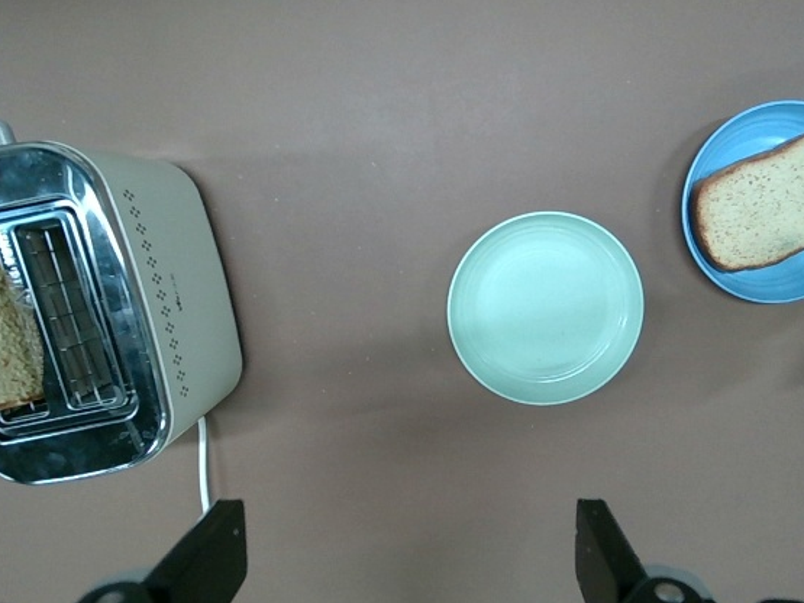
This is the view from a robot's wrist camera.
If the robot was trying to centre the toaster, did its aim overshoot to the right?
yes

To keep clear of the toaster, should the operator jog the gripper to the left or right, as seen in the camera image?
right

